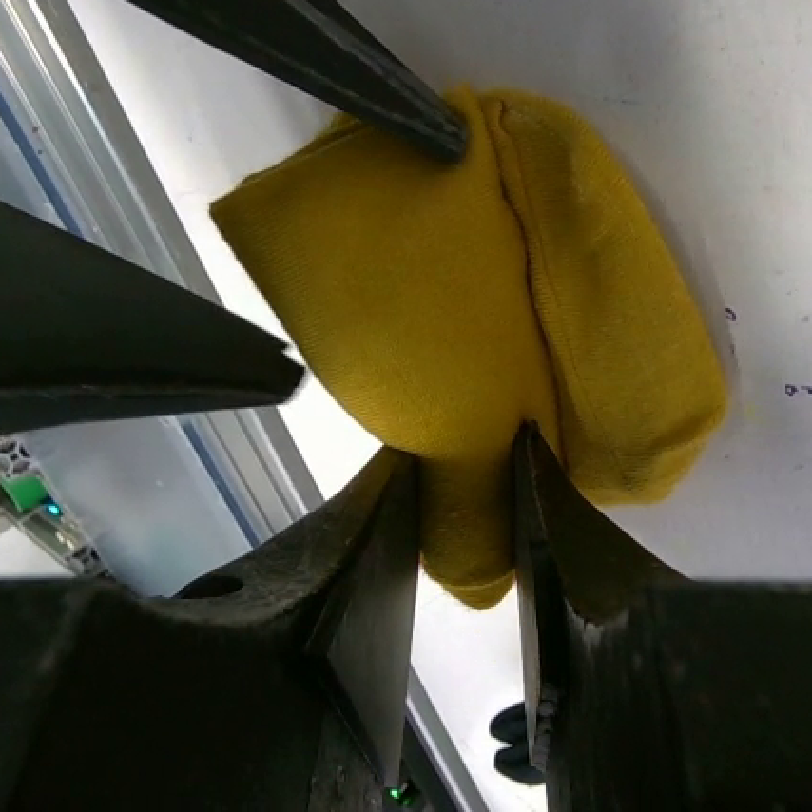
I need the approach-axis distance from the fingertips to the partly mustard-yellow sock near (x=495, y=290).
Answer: 7 millimetres.
